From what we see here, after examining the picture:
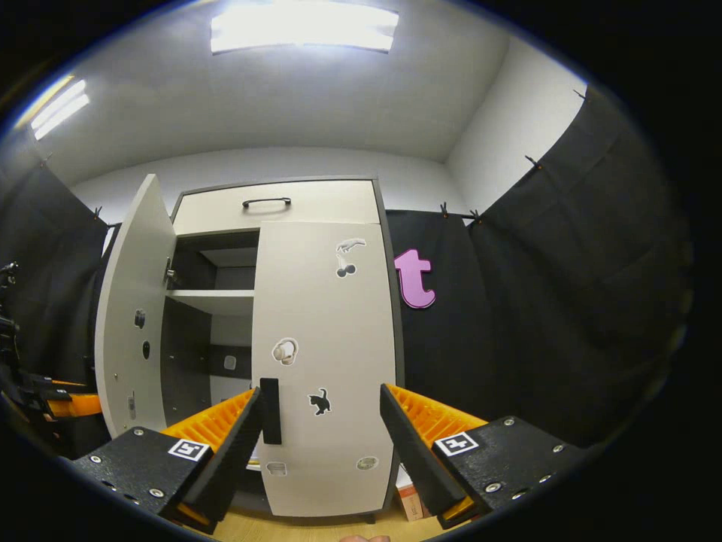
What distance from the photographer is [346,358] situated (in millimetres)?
398

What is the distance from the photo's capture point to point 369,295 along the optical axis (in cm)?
45.7

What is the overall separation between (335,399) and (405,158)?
256.8 centimetres

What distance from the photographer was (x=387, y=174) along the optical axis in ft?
6.948

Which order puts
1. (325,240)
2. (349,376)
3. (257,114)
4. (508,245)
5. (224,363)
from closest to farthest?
1. (349,376)
2. (325,240)
3. (224,363)
4. (508,245)
5. (257,114)

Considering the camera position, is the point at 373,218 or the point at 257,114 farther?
the point at 257,114

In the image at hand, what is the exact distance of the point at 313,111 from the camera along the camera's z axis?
1593mm

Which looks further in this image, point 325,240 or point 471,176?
point 471,176

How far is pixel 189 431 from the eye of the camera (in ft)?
0.214

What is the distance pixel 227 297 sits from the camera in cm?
46.0

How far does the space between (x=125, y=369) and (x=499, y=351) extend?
3.999 feet

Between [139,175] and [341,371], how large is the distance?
2.858 m

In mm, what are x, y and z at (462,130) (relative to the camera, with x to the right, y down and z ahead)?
(1108, -1575, 1879)

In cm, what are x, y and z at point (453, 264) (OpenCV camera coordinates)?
(43.6, -3.5, 107.4)

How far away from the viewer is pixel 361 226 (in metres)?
0.524

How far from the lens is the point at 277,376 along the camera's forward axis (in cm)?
36.1

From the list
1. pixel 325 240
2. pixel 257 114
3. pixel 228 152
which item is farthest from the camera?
pixel 228 152

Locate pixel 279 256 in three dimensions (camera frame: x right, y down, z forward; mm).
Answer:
(-164, -34, 465)

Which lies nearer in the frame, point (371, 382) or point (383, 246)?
point (371, 382)

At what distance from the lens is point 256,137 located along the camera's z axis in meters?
1.764

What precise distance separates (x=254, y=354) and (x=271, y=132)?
219.6cm

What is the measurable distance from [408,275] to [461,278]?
10.64 inches

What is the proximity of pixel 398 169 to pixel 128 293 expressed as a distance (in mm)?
2383
